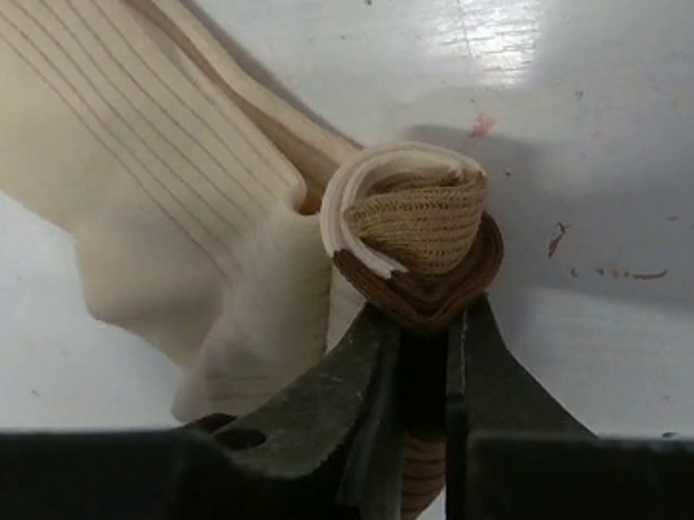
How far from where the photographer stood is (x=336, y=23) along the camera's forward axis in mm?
137

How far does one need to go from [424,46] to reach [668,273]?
0.206 ft

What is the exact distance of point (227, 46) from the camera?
152 millimetres

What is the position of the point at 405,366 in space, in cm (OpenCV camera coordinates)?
(0.9, 1.6, 11.5)

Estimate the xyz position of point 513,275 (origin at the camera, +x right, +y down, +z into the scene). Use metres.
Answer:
(0.035, 0.003, 0.153)

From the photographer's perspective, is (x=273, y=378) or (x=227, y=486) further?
(x=273, y=378)

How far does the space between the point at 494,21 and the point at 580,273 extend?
0.174ft

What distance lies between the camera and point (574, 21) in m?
0.117

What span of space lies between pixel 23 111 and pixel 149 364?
86 mm

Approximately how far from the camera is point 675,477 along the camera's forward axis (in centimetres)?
3.1

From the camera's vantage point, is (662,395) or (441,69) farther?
(662,395)

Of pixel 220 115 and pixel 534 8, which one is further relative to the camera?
pixel 220 115

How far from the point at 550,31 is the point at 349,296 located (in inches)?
2.51

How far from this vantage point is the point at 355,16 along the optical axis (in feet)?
0.442

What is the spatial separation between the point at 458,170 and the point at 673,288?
0.160ft

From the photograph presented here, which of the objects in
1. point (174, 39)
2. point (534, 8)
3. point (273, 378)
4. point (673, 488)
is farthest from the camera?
point (273, 378)

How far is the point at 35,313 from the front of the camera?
242 millimetres

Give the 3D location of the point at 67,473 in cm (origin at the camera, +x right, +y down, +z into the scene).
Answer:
(-1.2, 0.9, 3.6)

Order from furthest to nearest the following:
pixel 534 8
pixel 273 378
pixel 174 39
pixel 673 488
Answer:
pixel 273 378 → pixel 174 39 → pixel 534 8 → pixel 673 488

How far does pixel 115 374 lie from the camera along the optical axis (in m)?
0.243

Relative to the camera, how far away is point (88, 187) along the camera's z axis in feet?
0.598

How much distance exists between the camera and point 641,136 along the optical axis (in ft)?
0.403
